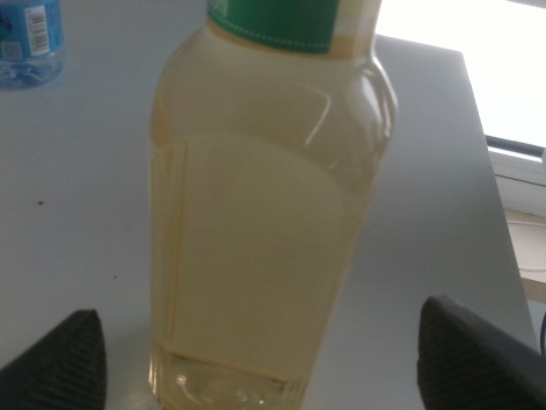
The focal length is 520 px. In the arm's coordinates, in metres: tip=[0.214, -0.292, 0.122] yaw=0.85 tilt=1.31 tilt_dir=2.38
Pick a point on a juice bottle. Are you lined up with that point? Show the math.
Juice bottle: at (266, 221)
Where the gripper would land if lowered straight down: below the image
Error right in the image ≈ -0.002 m
Error up in the image ≈ 0.031 m
Image right, in the arm's axes = (cos(yaw), sin(yaw)) = (cos(0.85), sin(0.85)) = (0.660, 0.751)
Image up, in the arm's axes = (-sin(yaw), cos(yaw)) = (-0.751, 0.660)
Move = error right × image right + error up × image up = -0.002 × (0.660, 0.751) + 0.031 × (-0.751, 0.660) = (-0.025, 0.019) m
Goal = tip + move = (0.214, -0.292) + (-0.025, 0.019) = (0.189, -0.273) m
Length of the move = √((-0.025)² + 0.019²) = 0.031 m
Lined up (within 0.02 m)? 0.031 ≥ 0.02, so no
